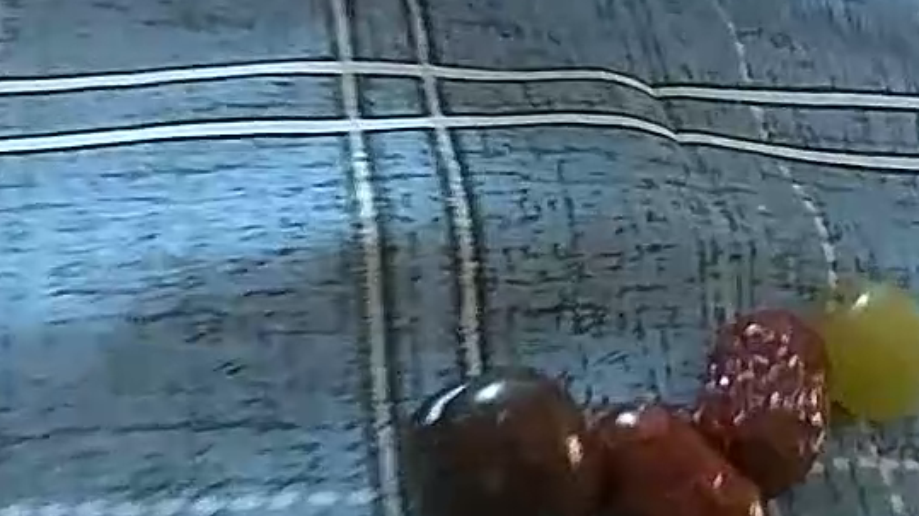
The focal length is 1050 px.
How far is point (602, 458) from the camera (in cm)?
14.5
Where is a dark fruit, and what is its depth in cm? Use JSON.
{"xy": [505, 457], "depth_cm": 13.7}
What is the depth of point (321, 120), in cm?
18.6
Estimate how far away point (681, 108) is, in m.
0.201
